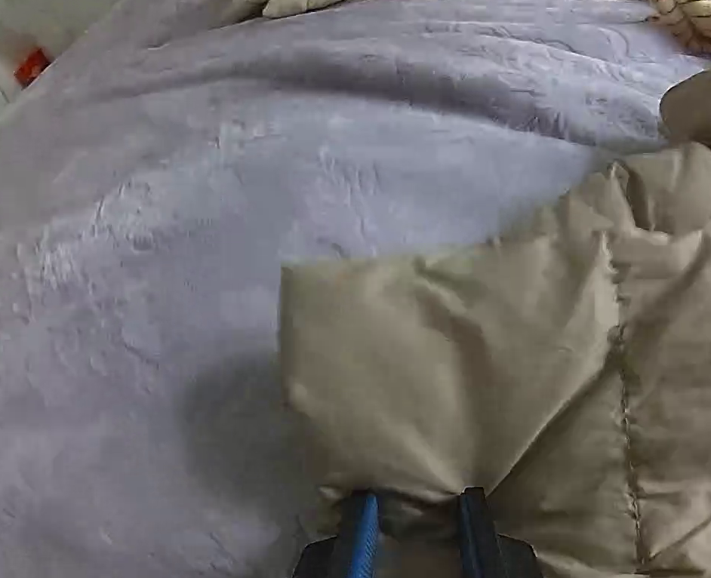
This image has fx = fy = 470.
Operator: please estimate depth for point (585,158)
Tell me briefly.
Robot: 22.9 centimetres or so.
Operator: Out of point (452,336) and point (457,222), which one is the farther away? Answer in a sentence.
Robot: Point (457,222) is further.
Operator: Point (60,519): how much farther than point (506,336)? Tell me briefly.
Robot: Roughly 2.4 centimetres farther from the camera.
Operator: Report the depth value at point (146,410). Tell me briefly.
Robot: About 17.2 centimetres from the camera.
Operator: Distance, point (452,336) to point (60,519)? Tell me briefly.
Robot: About 16.1 centimetres apart.
